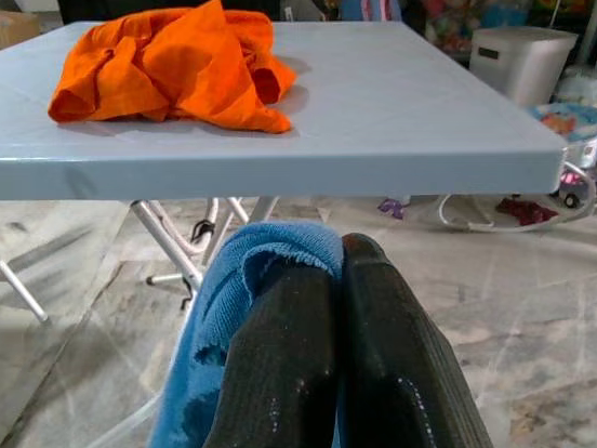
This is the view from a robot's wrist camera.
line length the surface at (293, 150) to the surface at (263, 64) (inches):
5.2
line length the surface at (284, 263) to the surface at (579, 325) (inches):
54.5
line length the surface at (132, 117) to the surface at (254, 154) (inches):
6.1
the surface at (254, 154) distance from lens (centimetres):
39.0
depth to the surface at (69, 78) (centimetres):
43.7
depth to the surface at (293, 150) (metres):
0.391
